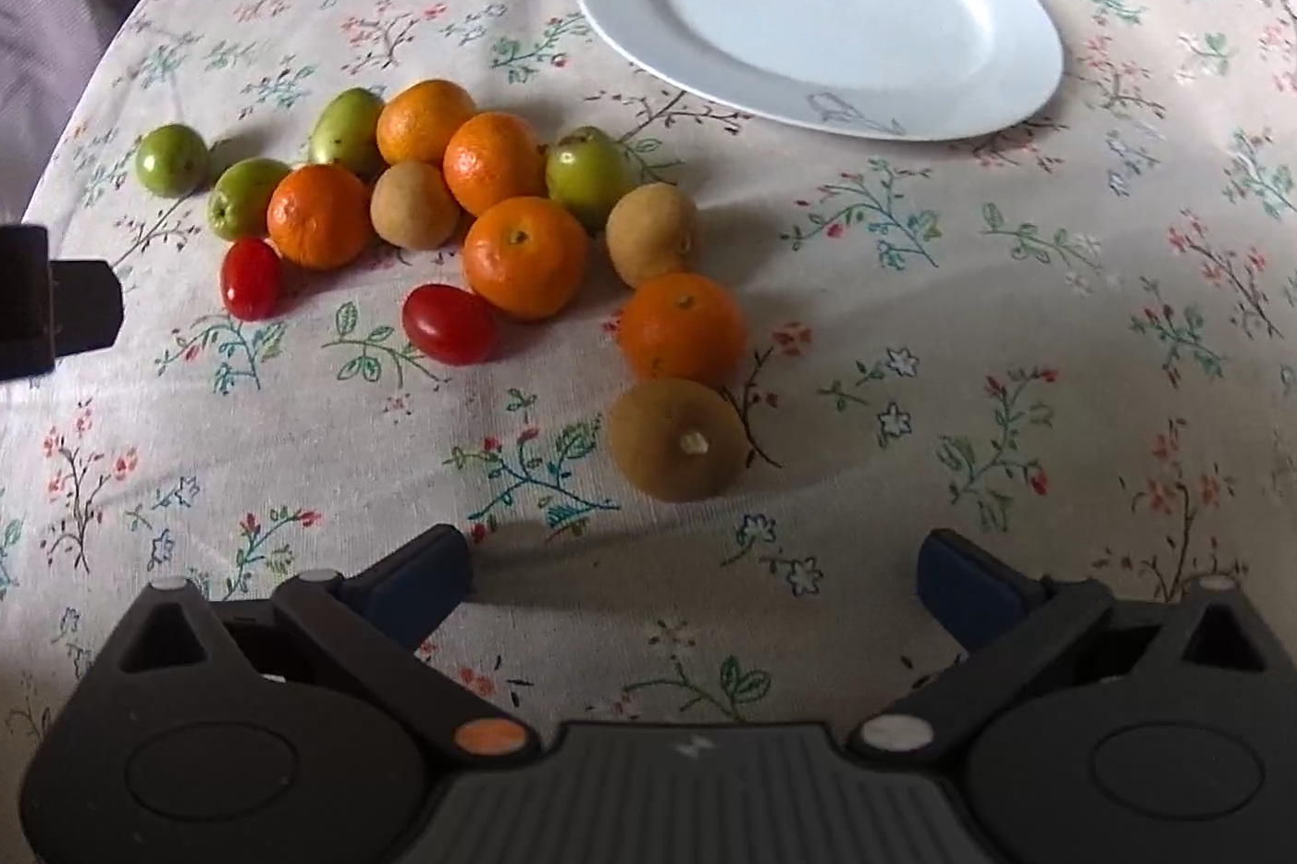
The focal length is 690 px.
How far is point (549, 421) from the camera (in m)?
0.168
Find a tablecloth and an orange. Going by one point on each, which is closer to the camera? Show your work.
Tablecloth: pixel (1119, 343), depth ≈ 18.2 cm
Orange: pixel (682, 325), depth ≈ 15.5 cm
Compare the depths: 15.5 < 18.2
Answer: orange
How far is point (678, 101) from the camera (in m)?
0.226
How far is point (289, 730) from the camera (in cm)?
5.1
